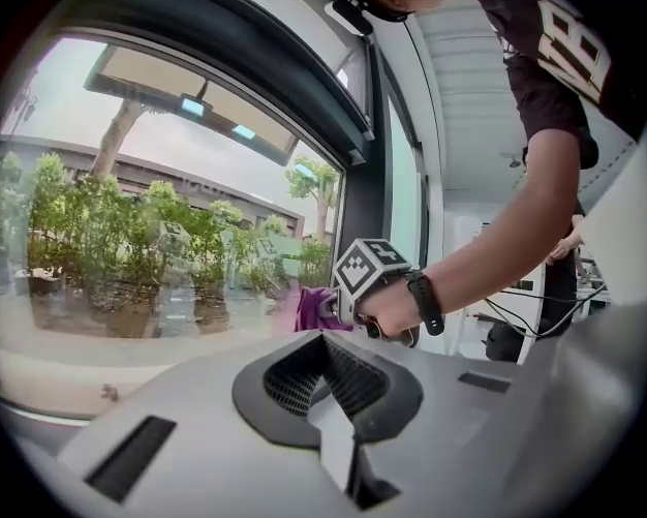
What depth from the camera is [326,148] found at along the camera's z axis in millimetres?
324

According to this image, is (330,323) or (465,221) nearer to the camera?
(330,323)

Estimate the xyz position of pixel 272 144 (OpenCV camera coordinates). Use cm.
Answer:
(-10.1, -22.7, 25.7)

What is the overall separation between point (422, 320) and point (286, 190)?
327mm

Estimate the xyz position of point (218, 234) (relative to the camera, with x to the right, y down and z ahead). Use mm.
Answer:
(-171, -40, 225)

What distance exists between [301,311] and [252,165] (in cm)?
30.3

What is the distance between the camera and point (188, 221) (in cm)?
18.6

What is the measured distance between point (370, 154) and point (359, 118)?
10.2cm

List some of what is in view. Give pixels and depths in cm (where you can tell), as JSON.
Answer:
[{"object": "cloth", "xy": [313, 306], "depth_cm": 31.8}, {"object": "glass", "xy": [146, 251]}]

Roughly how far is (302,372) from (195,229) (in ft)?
0.798

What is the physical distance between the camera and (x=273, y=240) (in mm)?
303

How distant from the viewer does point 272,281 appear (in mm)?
314

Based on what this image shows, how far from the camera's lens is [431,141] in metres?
1.613

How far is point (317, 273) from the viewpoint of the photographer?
0.403 m

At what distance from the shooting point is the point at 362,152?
13.16 inches

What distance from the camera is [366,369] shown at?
6.5 centimetres

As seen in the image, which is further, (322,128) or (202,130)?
(322,128)

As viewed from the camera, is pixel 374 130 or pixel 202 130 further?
pixel 374 130
